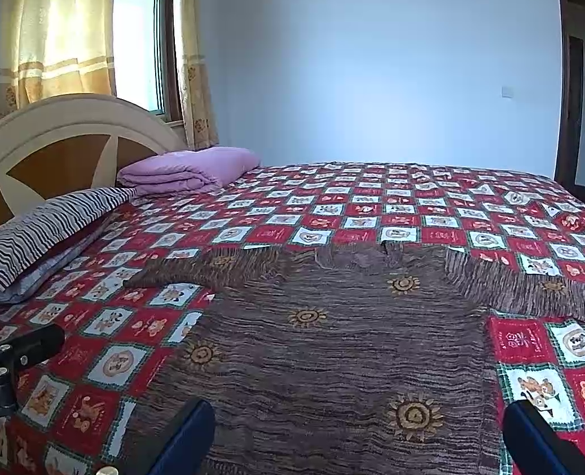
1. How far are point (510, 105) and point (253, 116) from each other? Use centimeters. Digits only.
184.1
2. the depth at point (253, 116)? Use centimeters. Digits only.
246.5
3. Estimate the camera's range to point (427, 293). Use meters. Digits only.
0.483
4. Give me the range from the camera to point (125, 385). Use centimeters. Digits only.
38.8
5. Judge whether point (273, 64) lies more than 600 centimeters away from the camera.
no
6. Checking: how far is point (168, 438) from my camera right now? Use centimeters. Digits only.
8.1
